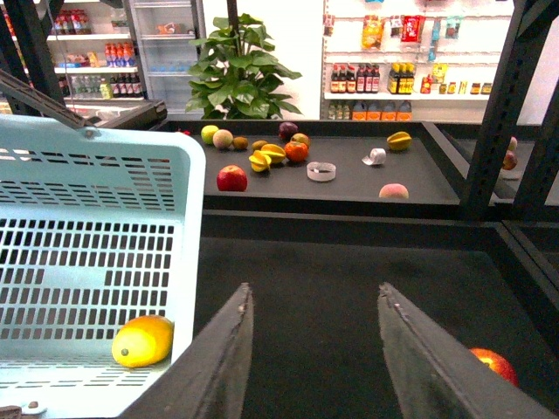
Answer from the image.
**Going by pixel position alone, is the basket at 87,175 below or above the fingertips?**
above

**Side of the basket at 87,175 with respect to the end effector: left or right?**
left

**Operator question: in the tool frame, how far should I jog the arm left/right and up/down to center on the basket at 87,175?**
left 10.2 in, down 4.4 in

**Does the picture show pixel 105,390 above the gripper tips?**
no

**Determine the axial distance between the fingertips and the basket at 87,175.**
13.3 in

